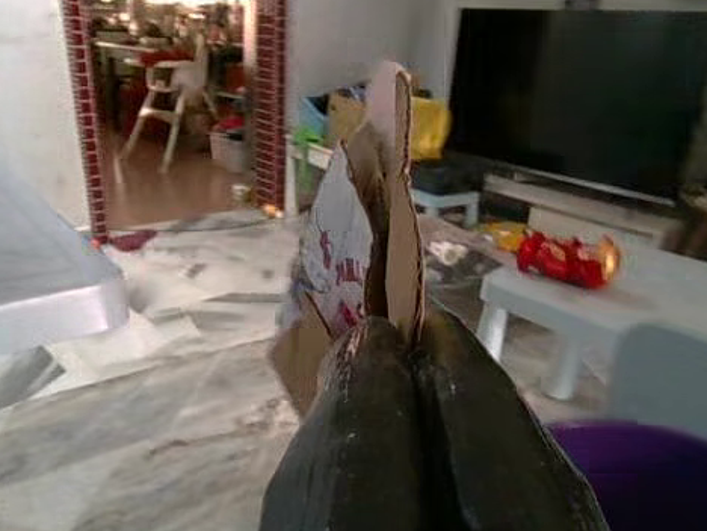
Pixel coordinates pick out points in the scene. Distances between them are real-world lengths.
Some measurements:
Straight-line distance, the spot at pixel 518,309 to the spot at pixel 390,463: 111.7cm.
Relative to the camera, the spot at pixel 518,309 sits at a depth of 113.4cm.
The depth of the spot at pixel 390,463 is 6.0cm.
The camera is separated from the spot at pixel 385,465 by 6.0cm.
